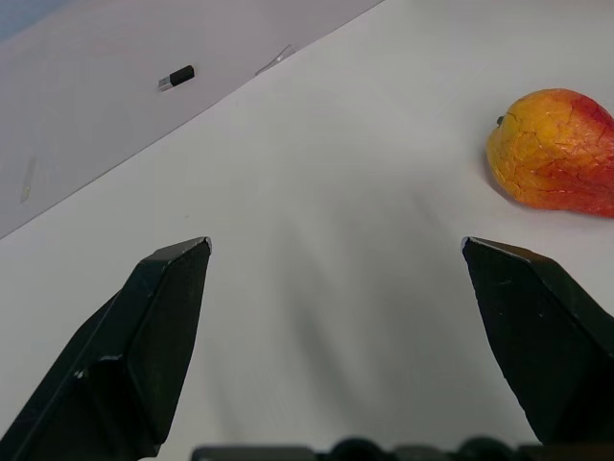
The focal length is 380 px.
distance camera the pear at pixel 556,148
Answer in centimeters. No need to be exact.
16 centimeters
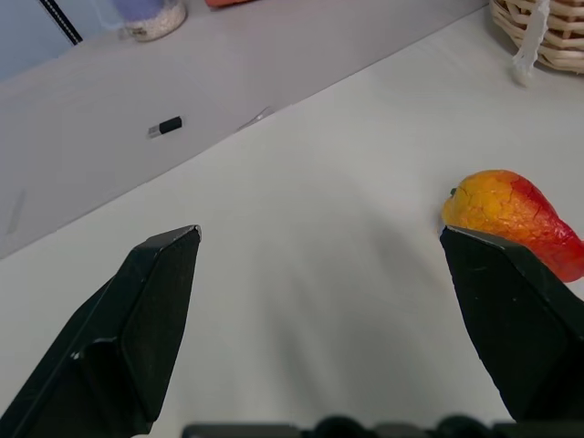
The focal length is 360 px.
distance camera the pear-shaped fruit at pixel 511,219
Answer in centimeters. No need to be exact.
17 centimeters
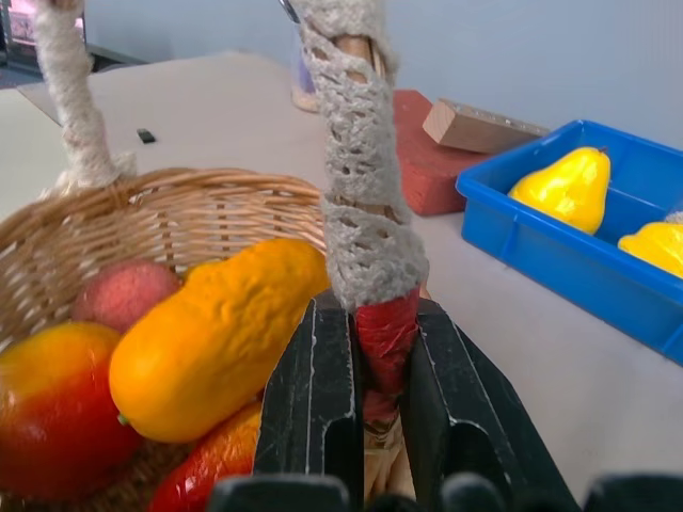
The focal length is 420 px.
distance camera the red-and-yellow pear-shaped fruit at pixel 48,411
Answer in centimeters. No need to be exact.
15 centimeters
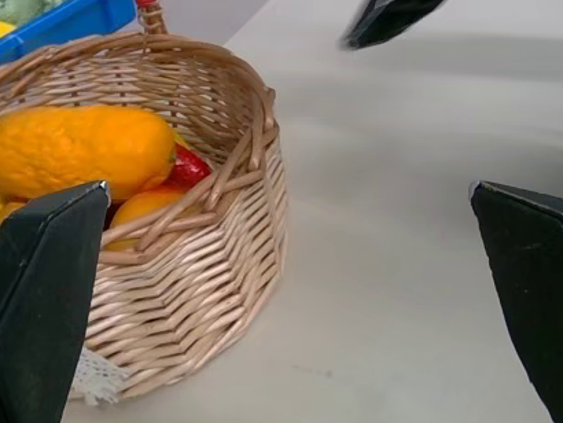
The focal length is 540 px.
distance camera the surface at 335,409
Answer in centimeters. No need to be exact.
25 centimeters
